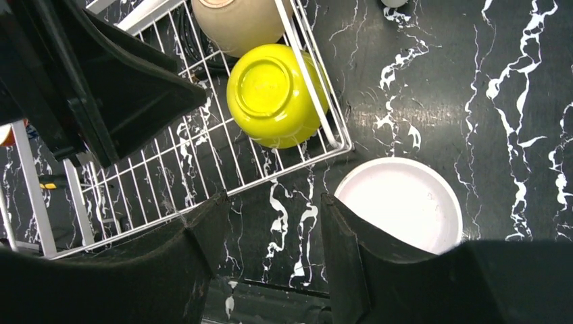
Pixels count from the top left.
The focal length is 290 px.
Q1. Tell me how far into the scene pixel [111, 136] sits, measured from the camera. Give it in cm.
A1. about 16.9 centimetres

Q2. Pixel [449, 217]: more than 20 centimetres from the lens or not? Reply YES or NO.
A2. YES

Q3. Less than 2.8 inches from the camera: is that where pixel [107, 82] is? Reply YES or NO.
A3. NO

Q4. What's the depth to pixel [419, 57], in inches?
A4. about 12.7 inches

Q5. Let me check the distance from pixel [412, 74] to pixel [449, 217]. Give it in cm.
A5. about 16.2 centimetres

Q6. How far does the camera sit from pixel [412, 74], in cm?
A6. about 32.5 centimetres

